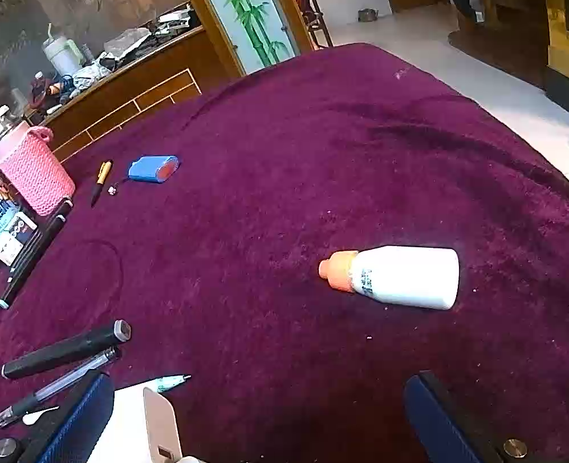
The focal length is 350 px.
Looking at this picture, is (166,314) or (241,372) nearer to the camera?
(241,372)

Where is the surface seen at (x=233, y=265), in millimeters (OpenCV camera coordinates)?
(-33, 22, 228)

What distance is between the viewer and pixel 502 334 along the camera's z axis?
0.432 ft

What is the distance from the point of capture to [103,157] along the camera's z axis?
519 millimetres

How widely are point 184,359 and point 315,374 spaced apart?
77mm

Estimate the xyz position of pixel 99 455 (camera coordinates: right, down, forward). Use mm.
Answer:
(-84, 102, 120)

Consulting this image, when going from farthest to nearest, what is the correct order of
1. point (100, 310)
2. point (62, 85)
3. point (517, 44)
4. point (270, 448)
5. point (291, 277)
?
point (517, 44) → point (62, 85) → point (100, 310) → point (291, 277) → point (270, 448)

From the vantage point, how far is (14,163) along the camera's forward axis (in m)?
0.378

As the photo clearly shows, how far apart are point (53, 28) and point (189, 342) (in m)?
1.378

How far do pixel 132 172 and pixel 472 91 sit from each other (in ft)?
6.959

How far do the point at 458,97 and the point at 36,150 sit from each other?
0.522 m

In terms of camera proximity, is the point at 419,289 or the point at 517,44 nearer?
the point at 419,289

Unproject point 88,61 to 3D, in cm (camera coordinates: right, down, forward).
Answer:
(-69.2, -64.4, 102.4)

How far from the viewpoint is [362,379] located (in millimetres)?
143

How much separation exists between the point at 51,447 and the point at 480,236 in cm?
20.8

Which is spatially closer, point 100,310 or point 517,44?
point 100,310

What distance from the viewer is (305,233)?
22.6cm

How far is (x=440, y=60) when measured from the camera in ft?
7.467

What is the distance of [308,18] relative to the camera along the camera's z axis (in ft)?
8.578

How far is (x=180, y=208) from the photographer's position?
1.001ft

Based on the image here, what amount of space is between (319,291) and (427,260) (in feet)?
0.210

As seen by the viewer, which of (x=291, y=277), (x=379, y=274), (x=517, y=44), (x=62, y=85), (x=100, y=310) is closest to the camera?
(x=379, y=274)

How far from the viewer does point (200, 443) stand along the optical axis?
0.142 meters
